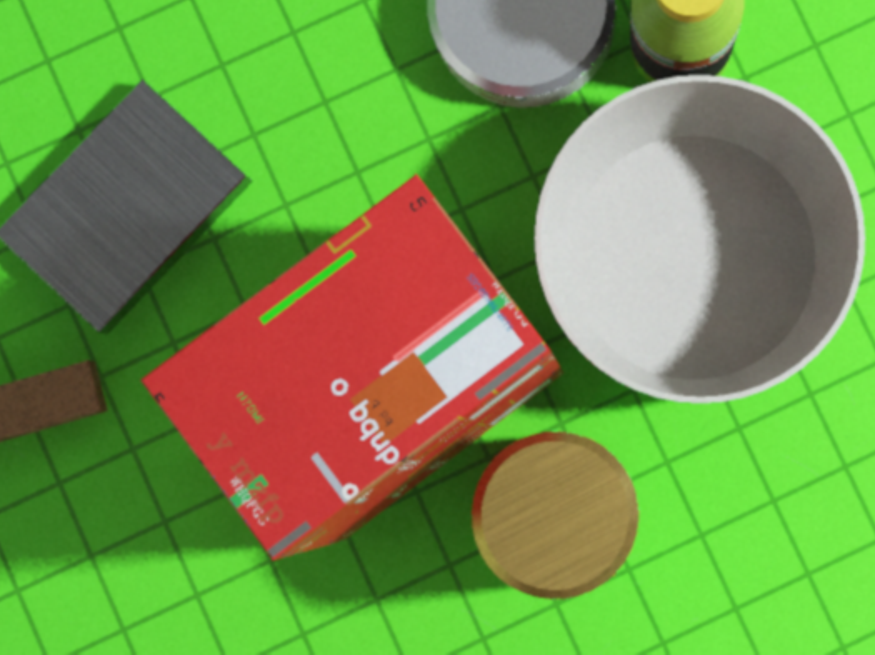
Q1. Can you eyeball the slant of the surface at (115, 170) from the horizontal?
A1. 0°

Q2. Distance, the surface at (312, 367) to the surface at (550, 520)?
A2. 12.0 cm

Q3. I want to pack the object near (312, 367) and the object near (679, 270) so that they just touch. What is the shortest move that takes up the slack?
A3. 1.0 cm

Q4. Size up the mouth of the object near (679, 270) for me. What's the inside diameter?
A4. 13.4 cm

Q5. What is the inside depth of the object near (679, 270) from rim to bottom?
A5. 7.7 cm

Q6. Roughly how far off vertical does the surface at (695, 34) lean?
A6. 25°

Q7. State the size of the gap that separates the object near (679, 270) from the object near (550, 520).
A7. 2.7 cm

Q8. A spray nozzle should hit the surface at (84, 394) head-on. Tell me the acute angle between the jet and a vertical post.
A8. 1°

